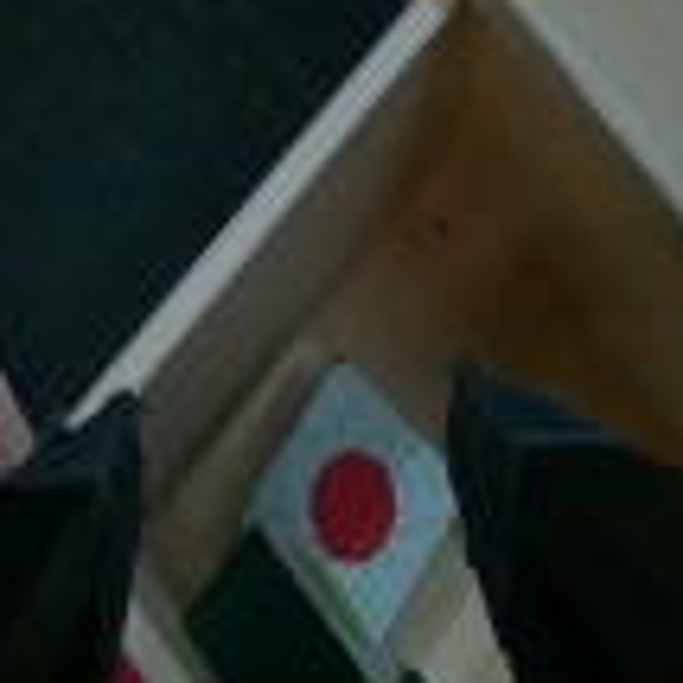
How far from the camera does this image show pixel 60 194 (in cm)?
25.9

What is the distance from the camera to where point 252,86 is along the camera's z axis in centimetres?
27.0

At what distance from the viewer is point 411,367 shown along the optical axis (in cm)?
25.1

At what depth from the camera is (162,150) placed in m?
0.264

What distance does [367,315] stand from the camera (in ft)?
0.828

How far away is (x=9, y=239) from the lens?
0.838 ft

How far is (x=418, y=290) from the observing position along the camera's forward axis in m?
0.255
